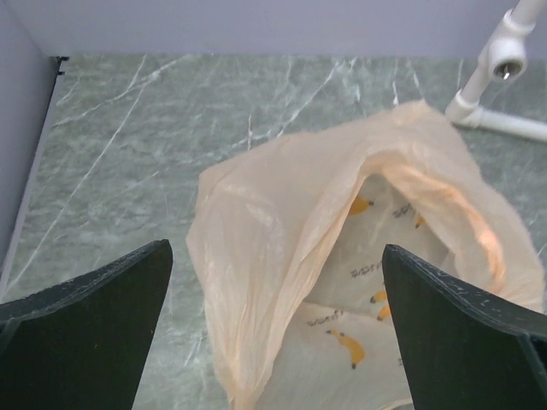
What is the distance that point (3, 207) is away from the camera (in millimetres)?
486

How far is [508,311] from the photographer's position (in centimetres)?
7.9

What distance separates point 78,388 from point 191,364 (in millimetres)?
347

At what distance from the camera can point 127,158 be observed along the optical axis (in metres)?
0.51

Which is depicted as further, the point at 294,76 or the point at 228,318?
the point at 294,76

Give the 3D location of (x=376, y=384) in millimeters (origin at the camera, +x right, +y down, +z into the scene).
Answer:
(96, 168, 337)

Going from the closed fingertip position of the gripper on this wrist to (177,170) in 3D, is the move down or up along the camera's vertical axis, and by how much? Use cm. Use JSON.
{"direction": "up", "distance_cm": 6.5}

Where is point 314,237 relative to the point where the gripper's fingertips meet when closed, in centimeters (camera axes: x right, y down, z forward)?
(3.6, 1.1, 17.7)

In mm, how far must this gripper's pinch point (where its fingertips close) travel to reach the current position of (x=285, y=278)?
205

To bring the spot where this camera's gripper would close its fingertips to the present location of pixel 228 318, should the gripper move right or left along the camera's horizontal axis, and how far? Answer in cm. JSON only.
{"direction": "left", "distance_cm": 4.1}

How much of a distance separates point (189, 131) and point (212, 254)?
238mm

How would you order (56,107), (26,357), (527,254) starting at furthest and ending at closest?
(56,107) > (527,254) > (26,357)

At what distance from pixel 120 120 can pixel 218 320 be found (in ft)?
1.14

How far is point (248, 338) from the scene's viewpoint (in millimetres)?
323

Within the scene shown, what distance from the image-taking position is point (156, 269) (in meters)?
0.14

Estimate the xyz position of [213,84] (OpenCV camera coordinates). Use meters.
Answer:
(-0.090, -0.181, 0.562)

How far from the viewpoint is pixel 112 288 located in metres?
0.10

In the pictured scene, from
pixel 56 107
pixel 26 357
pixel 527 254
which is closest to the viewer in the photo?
pixel 26 357

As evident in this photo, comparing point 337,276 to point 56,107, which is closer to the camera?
point 337,276

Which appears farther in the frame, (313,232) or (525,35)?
(525,35)

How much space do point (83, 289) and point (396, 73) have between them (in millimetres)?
587

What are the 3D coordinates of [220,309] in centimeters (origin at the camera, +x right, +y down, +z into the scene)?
(-4.6, 9.3, 33.1)

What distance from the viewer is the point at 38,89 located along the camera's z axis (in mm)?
566

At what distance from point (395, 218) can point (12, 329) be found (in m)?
0.46

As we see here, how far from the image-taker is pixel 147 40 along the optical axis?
0.57m

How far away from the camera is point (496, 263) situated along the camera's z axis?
0.963 ft

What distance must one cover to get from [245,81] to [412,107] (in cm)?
24.9
